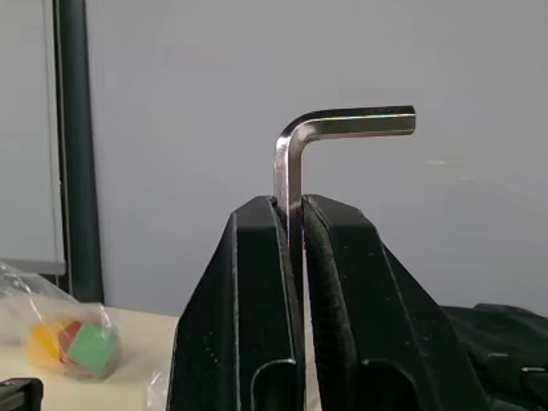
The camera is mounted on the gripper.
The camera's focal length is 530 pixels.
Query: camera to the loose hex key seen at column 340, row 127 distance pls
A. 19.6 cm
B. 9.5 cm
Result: B. 9.5 cm
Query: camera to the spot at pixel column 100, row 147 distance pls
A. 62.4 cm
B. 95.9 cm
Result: B. 95.9 cm
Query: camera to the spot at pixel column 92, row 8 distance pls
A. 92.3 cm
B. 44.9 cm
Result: A. 92.3 cm
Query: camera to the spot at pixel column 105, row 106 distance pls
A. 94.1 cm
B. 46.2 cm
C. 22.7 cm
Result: A. 94.1 cm
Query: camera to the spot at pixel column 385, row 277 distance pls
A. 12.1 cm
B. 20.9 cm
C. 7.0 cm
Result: C. 7.0 cm
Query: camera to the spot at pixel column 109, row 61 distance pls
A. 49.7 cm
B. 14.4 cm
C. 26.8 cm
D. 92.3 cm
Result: D. 92.3 cm
